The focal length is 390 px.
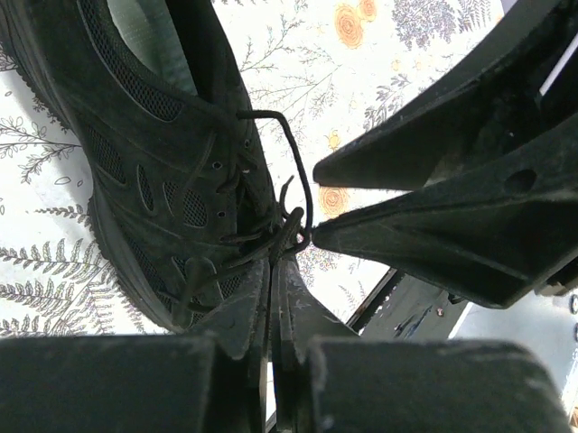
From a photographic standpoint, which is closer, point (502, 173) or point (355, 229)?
point (502, 173)

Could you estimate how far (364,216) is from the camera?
14.2cm

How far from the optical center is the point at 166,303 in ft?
0.721

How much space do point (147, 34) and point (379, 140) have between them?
0.472 feet

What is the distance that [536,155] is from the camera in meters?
0.107

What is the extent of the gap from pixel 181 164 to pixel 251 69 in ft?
0.539

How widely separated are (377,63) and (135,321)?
34.2 centimetres

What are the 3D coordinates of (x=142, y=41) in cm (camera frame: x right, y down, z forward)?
(-8.0, -9.6, 21.0)

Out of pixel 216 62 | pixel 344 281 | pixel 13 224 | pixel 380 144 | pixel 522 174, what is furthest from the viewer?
pixel 344 281

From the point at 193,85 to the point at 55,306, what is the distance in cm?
15.1

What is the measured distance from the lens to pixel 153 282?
216 millimetres

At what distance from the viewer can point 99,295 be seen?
23.7 centimetres

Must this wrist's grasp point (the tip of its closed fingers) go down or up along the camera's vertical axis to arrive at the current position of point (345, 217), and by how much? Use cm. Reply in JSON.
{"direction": "up", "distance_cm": 2.0}

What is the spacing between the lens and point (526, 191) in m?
0.106

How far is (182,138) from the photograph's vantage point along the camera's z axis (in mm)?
172

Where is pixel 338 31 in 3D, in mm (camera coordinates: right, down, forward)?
(47, -179, 375)

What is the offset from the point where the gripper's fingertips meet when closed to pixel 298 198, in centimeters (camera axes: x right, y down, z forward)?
(1.3, -3.6, 19.0)

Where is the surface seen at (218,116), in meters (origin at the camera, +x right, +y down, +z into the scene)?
(-0.031, -0.044, 0.171)

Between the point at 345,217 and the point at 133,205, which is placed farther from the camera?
the point at 133,205

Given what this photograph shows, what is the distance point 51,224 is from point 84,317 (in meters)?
0.059

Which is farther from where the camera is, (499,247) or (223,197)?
(223,197)

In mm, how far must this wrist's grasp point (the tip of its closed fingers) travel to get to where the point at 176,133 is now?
76

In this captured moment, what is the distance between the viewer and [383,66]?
0.419 metres

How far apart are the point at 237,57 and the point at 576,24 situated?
0.764 ft

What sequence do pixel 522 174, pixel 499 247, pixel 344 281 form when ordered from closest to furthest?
pixel 522 174
pixel 499 247
pixel 344 281

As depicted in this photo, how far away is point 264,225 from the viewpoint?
22.1cm

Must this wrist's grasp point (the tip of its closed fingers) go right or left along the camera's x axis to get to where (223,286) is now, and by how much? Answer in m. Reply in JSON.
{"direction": "left", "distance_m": 0.031}
